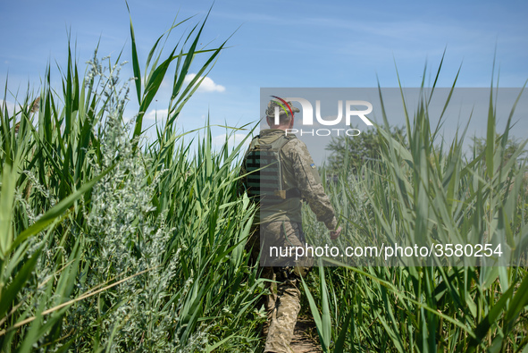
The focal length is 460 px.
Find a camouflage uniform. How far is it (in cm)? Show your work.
Pixel: (287, 234)
Endpoints: (278, 352), (294, 136)
Size in pixels = √((294 - 278)² + (352 - 136)²) = 217 px
Physical size ≈ 141.4 cm
Distance from the camera = focal length · physical size / size in pixels = 460 · 141.4 / 217 = 299.7 cm
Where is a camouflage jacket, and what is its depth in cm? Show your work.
Pixel: (296, 179)
Endpoints: (276, 130), (329, 229)
Size in pixels = √((329 - 276)² + (229 - 130)²) = 112 px
Physical size ≈ 73.2 cm
Distance from the camera = focal length · physical size / size in pixels = 460 · 73.2 / 112 = 300.6 cm
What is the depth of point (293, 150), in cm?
298.0
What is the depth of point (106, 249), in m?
1.58
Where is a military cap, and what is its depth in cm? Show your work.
Pixel: (280, 108)
Endpoints: (267, 108), (298, 108)
Size in pixels = 298 - 267 = 31 px
Physical size ≈ 22.2 cm
Distance from the camera = focal length · physical size / size in pixels = 460 · 22.2 / 31 = 329.4 cm
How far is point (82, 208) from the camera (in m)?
1.70
